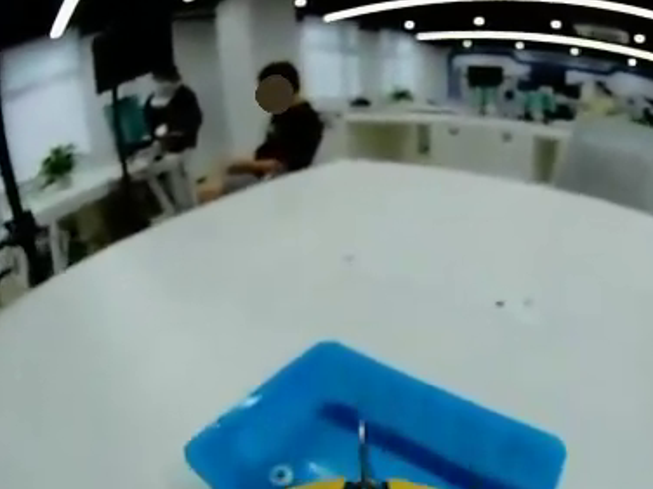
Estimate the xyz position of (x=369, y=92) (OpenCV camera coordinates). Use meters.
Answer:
(0.590, -2.326, 5.230)

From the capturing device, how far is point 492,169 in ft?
7.22

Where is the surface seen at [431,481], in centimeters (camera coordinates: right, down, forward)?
(6.1, 14.0, 17.9)

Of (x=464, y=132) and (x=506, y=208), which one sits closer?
(x=506, y=208)

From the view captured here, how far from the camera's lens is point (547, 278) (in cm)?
38.2

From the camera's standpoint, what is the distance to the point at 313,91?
470.0cm

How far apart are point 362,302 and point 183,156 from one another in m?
1.98

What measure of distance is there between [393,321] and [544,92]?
16.300 feet

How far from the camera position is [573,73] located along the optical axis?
3.77 meters

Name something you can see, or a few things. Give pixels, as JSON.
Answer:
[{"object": "tweezers", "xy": [362, 456]}]

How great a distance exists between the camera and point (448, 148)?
7.819 feet

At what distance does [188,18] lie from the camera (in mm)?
3532

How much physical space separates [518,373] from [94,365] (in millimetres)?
410

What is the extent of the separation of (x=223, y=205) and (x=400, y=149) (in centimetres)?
300.5

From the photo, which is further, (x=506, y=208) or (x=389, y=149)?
(x=389, y=149)

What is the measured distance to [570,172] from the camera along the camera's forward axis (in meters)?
1.06

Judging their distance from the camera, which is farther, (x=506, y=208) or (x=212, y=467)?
(x=506, y=208)

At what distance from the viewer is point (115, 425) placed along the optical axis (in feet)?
0.80
